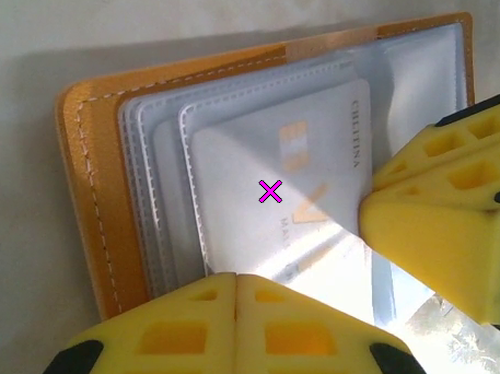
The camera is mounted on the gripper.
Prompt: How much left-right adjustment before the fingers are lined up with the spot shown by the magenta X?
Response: 0.3 inches to the right.

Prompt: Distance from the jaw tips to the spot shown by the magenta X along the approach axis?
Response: About 0.5 inches.

